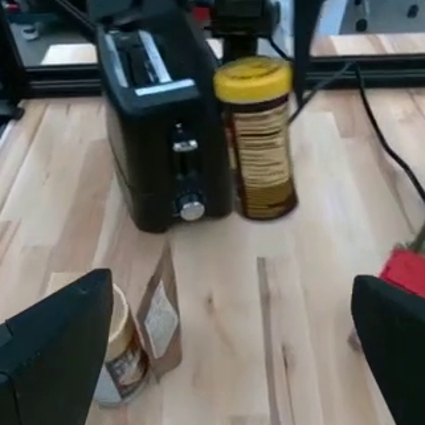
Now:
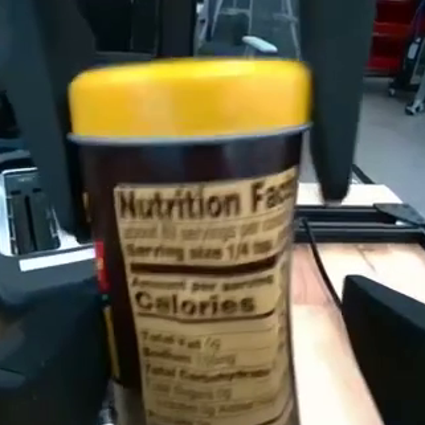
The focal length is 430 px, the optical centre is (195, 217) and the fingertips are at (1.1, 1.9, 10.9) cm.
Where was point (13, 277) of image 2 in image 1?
[133, 99]
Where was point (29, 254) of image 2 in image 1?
[141, 86]
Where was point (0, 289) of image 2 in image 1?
[126, 106]
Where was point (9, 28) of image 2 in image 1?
out of view
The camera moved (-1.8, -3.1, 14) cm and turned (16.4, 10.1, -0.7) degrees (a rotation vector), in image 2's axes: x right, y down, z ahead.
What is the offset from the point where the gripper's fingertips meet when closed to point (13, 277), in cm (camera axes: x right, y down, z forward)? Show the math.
Match in image 1: (133, 99)
Lens distortion: small
Corrected for the turn = (133, 99) rotated by (-16.4, -10.1, 0.7) degrees = (57, 222)
Parallax in y = 222 - 277 = -55 px
Pixels from centre = 222 - 217 = 5 px
Depth = (focal length * move down - pixels from centre * move ahead) / parallax = (430 * (-3.1) - 5 * 14) / (-55) = (-1333 - 70) / (-55) = -1403 / (-55) = 25.5 cm
Right of the camera = (x - centre x) * depth / focal length = (13 - 195) * 25.5 / 430 = -10.8 cm
Down from the camera = (y - centre y) * depth / focal length = (277 - 217) * 25.5 / 430 = 3.6 cm
From the fingertips = (right, down, depth) - fingertips = (-10.8, 3.6, 25.5) - (1.1, 1.9, 10.9) = (-11.9, 1.7, 14.6) cm
Between the fingers? no
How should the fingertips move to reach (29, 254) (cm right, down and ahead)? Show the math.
Match in image 1: (141, 86)
Lens distortion: small
Corrected for the turn = (141, 86) rotated by (-16.4, -10.1, 0.7) degrees = (66, 210)
Parallax in y = 210 - 254 = -44 px
Pixels from centre = 210 - 217 = -7 px
Depth = (focal length * move down - pixels from centre * move ahead) / parallax = (430 * (-3.1) - (-7) * 14) / (-44) = (-1333 - (-98)) / (-44) = -1235 / (-44) = 28.1 cm
Right of the camera = (x - centre x) * depth / focal length = (29 - 195) * 28.1 / 430 = -10.8 cm
Down from the camera = (y - centre y) * depth / focal length = (254 - 217) * 28.1 / 430 = 2.4 cm
From the fingertips = (right, down, depth) - fingertips = (-10.8, 2.4, 28.1) - (1.1, 1.9, 10.9) = (-11.9, 0.5, 17.2) cm
Between the fingers? no
